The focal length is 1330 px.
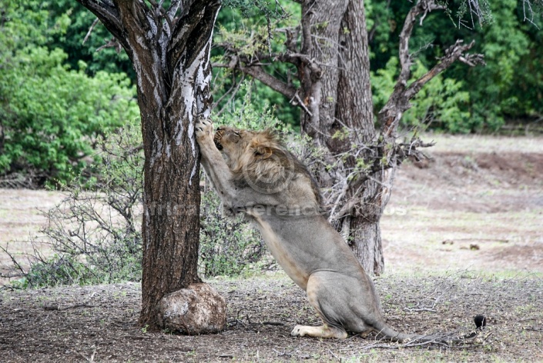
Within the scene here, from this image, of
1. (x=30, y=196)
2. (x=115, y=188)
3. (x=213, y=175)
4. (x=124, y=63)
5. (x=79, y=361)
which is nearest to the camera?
(x=79, y=361)

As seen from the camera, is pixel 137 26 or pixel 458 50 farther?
pixel 458 50

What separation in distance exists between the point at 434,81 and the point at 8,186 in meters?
25.1

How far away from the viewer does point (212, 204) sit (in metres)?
19.4

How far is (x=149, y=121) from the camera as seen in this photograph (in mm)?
12148

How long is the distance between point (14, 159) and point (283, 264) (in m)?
25.5

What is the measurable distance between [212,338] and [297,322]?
1.96 m

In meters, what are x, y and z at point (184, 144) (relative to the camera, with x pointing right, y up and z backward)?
(-0.80, 0.34, -12.20)

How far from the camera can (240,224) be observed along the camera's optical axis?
19.7 m

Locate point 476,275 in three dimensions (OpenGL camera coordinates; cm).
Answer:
(315, -145, -2041)

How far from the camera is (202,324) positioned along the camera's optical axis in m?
12.4

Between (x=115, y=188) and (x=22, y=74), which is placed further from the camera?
(x=22, y=74)

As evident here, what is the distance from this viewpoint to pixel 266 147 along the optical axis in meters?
13.7

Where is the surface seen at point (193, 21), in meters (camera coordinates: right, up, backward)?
(-0.68, 1.39, -11.55)

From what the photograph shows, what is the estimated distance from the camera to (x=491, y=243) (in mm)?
32094

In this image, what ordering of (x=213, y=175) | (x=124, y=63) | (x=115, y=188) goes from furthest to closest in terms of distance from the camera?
(x=124, y=63) → (x=115, y=188) → (x=213, y=175)

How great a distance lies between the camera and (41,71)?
136 ft

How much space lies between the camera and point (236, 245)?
20.2 m

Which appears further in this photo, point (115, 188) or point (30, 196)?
point (30, 196)

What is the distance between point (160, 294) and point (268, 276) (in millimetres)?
8568

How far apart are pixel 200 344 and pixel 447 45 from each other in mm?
56441

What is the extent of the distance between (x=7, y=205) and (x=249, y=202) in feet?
63.7

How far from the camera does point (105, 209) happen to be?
2919 cm
